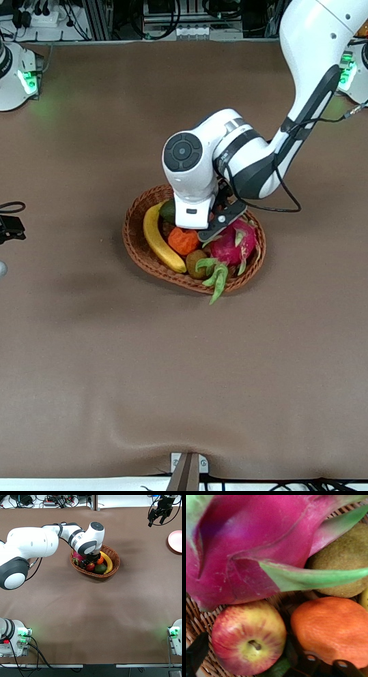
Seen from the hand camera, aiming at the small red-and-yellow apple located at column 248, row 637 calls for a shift up.
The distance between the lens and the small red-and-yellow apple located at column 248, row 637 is 4.6 inches.
